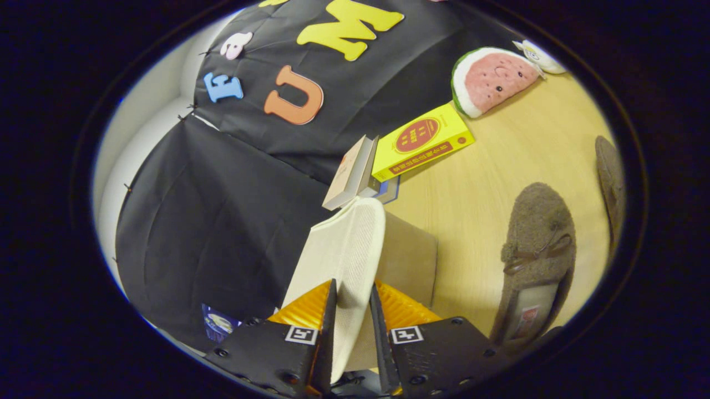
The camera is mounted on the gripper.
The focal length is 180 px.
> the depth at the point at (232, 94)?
670 mm
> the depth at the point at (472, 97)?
257 mm
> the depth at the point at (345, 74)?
526 mm
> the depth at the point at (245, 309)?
697 mm
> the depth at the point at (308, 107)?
703 mm
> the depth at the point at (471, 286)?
173 mm
